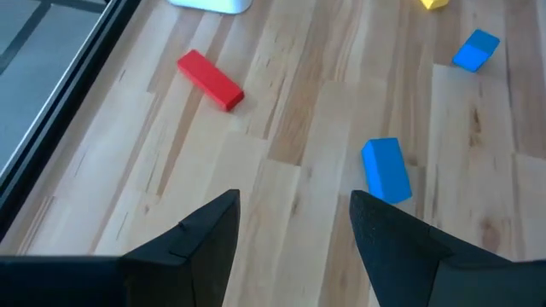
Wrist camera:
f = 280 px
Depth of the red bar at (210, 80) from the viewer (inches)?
12.8 inches

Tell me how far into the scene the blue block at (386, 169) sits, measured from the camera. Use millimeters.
265 millimeters

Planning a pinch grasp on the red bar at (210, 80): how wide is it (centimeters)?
3.4 centimeters

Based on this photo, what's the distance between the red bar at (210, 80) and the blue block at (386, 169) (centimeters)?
21.8 centimeters

